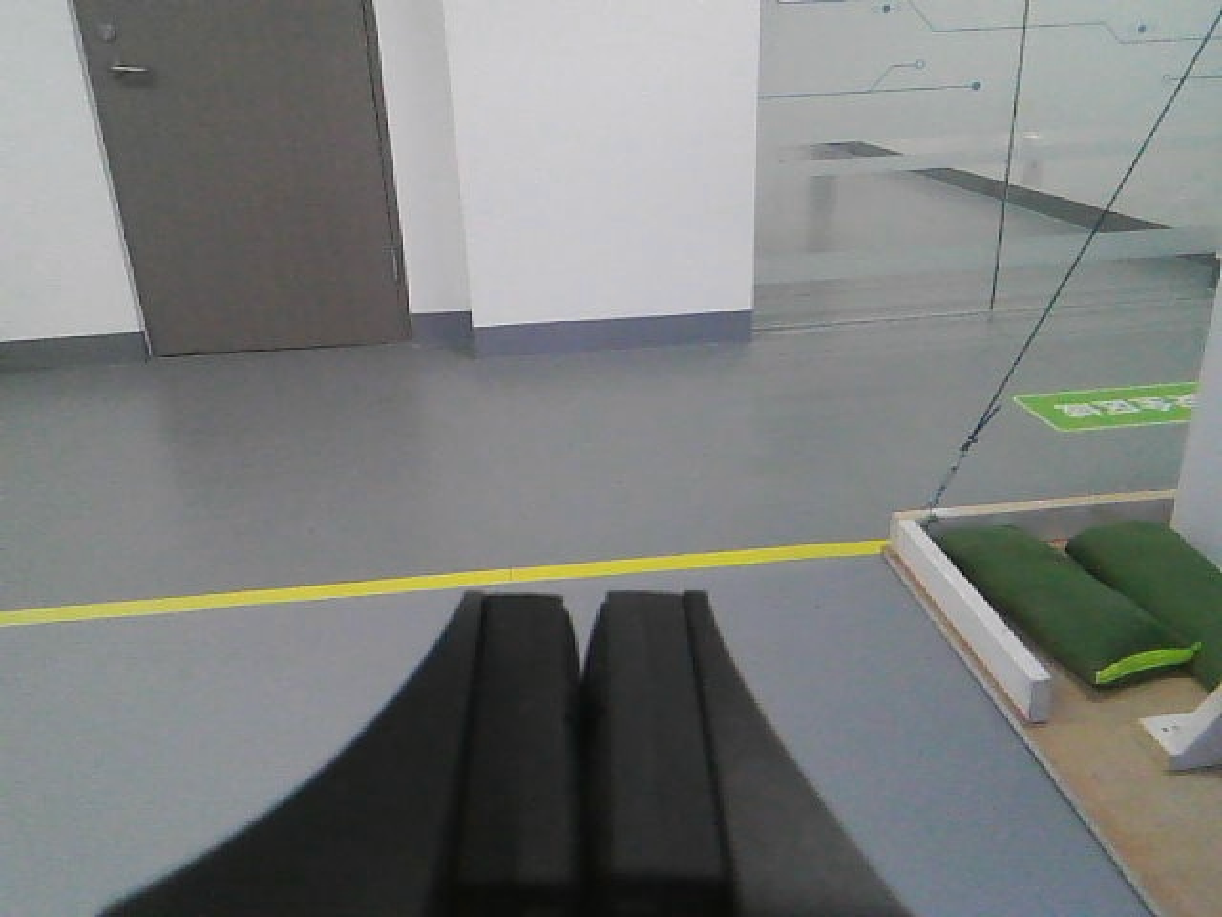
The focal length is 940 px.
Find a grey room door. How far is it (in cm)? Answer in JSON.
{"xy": [239, 172], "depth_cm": 314.0}
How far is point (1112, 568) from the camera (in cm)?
166.1
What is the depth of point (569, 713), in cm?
10.3
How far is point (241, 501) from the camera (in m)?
2.24
